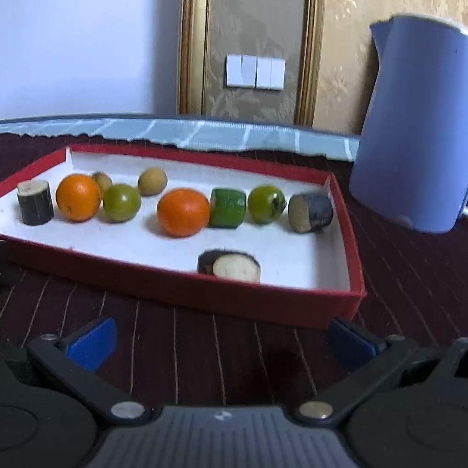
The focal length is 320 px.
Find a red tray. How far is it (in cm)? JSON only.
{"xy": [176, 272], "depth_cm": 17.6}
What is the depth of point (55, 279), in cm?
20.6
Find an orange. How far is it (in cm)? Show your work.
Position in the image: (183, 210)
Edge pixels: (157, 212), (209, 212)
Apparent span = 209 - 157 = 52 px
Physical span ~ 4.2 cm
Distance from the camera = focal length * physical span / apparent span = 320 * 4.2 / 52 = 25.8 cm
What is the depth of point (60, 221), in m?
0.272
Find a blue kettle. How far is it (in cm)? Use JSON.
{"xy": [417, 167], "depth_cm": 28.0}
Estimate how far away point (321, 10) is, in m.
0.734
